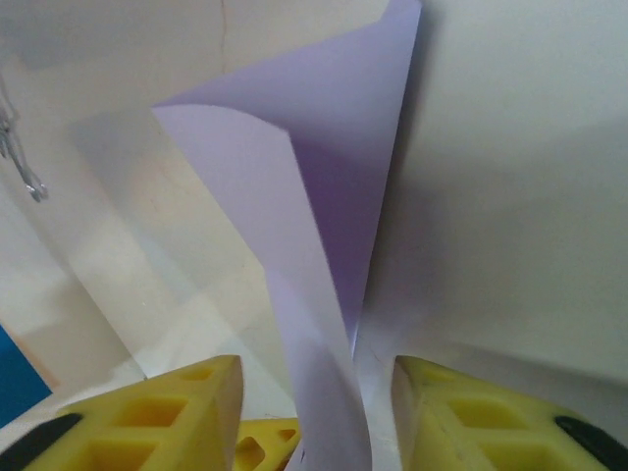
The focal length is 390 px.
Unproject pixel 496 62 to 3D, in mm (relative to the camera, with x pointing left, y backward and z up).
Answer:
(-31, -65, 29)

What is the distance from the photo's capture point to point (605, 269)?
0.069m

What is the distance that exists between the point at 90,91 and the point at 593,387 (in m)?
0.234

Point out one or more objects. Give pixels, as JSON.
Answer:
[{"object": "sheet", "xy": [324, 226]}]

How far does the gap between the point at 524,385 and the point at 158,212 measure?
7.53 inches

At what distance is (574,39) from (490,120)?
0.017 meters

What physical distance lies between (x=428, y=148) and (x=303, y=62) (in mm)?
32

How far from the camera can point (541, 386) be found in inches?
3.64

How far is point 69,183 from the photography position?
1.118ft

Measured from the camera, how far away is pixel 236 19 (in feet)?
0.330

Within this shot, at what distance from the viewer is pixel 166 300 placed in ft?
1.010

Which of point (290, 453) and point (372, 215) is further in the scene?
point (290, 453)

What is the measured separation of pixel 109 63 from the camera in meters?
0.165

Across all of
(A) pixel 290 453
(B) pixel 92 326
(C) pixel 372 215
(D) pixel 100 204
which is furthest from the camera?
(B) pixel 92 326

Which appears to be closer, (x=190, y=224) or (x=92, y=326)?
(x=190, y=224)

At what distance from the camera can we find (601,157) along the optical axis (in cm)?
6.1

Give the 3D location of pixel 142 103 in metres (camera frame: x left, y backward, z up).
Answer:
(0.072, -0.162, 0.056)

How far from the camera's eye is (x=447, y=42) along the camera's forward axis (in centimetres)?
6.8
